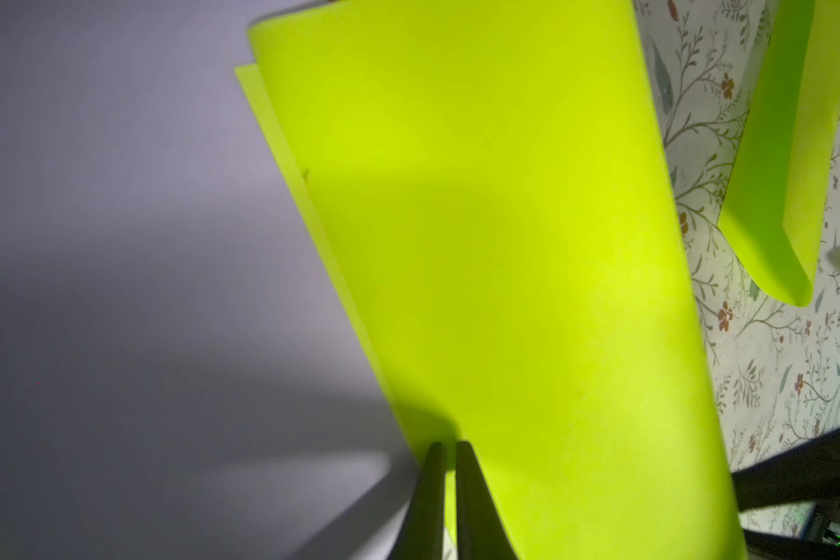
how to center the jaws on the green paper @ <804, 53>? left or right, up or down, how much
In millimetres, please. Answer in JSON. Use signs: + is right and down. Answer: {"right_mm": 210, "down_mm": -116}
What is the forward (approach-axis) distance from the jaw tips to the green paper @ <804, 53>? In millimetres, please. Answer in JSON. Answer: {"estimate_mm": 158}
